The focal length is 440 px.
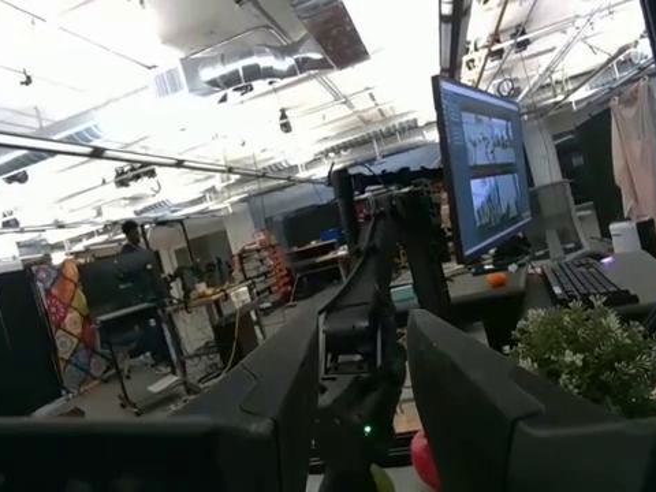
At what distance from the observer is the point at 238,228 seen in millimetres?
5506

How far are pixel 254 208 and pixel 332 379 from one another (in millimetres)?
5244

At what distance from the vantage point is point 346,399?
16.57 inches

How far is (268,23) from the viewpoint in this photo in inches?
136.65

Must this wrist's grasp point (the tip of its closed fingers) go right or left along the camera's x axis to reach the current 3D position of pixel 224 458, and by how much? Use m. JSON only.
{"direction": "left", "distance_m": 0.018}

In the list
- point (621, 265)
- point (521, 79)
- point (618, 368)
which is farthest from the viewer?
point (521, 79)

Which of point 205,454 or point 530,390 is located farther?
point 530,390

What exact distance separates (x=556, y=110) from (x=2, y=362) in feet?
20.449

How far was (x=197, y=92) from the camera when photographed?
3.762 m

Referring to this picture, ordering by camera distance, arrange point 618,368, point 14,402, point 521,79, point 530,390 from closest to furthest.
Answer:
point 530,390
point 618,368
point 14,402
point 521,79

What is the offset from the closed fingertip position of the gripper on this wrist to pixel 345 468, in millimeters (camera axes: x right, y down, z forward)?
(8, 204, 334)

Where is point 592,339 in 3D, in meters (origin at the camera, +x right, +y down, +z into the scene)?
(0.303, 0.108, 0.507)

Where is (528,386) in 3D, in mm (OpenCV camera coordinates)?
(30, 21, 67)

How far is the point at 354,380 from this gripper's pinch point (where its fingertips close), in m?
0.343

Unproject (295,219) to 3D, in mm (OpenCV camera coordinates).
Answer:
(-407, -332, 5558)

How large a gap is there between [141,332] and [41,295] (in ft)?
4.325

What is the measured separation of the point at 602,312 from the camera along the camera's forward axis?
53.2cm

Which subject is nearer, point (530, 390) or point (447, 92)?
point (530, 390)

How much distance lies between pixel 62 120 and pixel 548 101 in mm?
4869

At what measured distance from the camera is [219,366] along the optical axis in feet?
14.690

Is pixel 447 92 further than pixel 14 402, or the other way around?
pixel 14 402

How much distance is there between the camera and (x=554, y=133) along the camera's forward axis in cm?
488.8

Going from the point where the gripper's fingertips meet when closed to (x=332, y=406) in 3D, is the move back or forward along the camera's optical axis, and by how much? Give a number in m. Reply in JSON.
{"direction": "forward", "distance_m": 0.301}

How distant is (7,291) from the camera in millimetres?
4310

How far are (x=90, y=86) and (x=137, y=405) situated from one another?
2756 mm

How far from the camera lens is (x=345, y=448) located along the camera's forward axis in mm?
427

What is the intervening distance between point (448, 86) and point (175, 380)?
3941 millimetres
